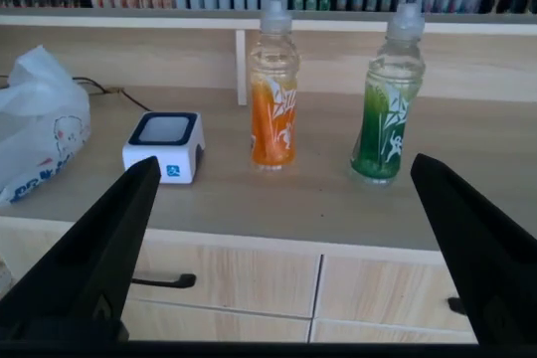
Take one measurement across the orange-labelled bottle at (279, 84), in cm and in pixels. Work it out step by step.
True size ≈ 4.9 cm
Endpoints: (251, 83), (296, 85)
Size in the image = √((296 - 251)² + (85 - 83)²) = 45 px
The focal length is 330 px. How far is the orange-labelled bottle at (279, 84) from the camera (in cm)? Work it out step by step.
Distance = focal length × true size / size in the image = 330 × 4.9 / 45 = 35.9 cm
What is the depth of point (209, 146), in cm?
51.5
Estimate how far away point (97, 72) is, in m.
0.766
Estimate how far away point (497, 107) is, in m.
0.652
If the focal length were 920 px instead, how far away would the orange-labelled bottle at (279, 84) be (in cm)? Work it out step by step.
Distance = focal length × true size / size in the image = 920 × 4.9 / 45 = 100.2 cm
